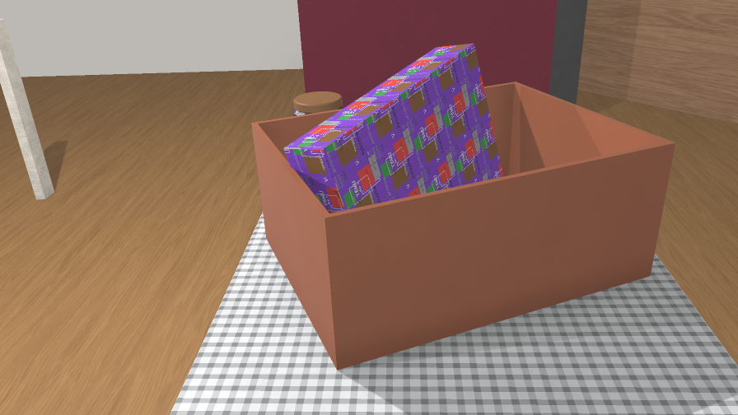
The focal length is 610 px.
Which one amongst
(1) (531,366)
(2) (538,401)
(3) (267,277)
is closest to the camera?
(2) (538,401)

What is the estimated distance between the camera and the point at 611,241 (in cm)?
68.6

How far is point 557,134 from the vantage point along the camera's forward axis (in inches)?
32.96

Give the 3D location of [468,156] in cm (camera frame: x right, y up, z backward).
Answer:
(12.7, 6.6, -78.5)

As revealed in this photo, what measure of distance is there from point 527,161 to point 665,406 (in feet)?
1.46

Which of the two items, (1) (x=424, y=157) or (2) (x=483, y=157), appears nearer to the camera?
(1) (x=424, y=157)

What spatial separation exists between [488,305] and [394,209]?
173mm

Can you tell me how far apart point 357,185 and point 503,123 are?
379mm

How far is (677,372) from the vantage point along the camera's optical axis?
1.922 feet

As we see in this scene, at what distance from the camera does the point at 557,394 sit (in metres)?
0.57

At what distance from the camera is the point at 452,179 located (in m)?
0.76

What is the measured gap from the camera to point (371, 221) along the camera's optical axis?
55.3 centimetres

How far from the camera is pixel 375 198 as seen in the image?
65.7 centimetres

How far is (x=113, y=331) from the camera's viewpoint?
6.797 feet

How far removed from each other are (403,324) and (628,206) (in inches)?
11.14

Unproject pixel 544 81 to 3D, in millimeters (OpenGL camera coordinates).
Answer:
(397, 285, -1387)

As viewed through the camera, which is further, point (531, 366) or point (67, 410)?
point (67, 410)

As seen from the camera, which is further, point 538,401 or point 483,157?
point 483,157

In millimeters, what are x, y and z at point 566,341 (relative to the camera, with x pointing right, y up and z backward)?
(204, -139, -634)

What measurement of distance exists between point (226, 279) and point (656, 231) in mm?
1868

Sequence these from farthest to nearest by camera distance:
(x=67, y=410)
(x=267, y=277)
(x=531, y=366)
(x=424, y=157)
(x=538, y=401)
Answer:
1. (x=67, y=410)
2. (x=267, y=277)
3. (x=424, y=157)
4. (x=531, y=366)
5. (x=538, y=401)

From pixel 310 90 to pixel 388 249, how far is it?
91.8 centimetres

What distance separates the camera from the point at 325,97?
1.00 metres
